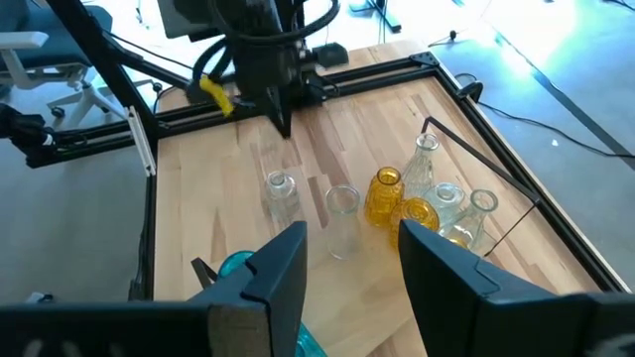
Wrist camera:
[request] Camera-wise, the spot at column 151, row 141 or the spot at column 455, row 72, which is closer?
A: the spot at column 151, row 141 B: the spot at column 455, row 72
[reply] A
[request] Is the spot at column 616, row 19 nearer the camera than the spot at column 502, row 76 is?
A: Yes B: No
[reply] B
[request] Tell me the distance from the viewpoint to the spot at column 584, row 176.
A: 5.5 ft B: 9.6 ft
[reply] A
[request] How far away from the viewer does the spot at column 396, row 18 sit?
A: 5.4 ft B: 8.5 ft
[reply] B
[request] Tell me the distance between the spot at column 16, row 89 and the spot at column 455, row 72.
A: 2.5 ft B: 5.0 ft C: 20.5 ft D: 10.1 ft
[reply] D
[request] what depth is the spot at column 16, row 89 at
A: 3.9 ft B: 7.4 ft
[reply] B
[request] Distance between the spot at column 616, row 19 and the spot at column 151, row 141 please
A: 11.2 ft B: 6.8 ft
[reply] A
[request] For the log: distance between the spot at column 396, row 18 and the spot at column 584, row 176?
A: 5.8 ft B: 8.2 ft
[reply] A
